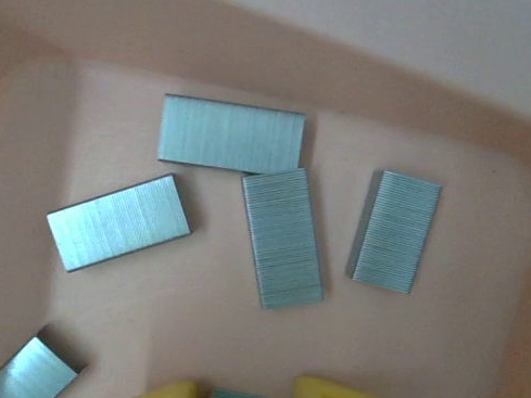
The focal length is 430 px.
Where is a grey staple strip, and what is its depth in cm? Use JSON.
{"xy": [278, 204], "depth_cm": 8.2}
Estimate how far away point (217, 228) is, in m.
0.09
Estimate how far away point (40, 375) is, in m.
0.09
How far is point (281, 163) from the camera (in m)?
0.08
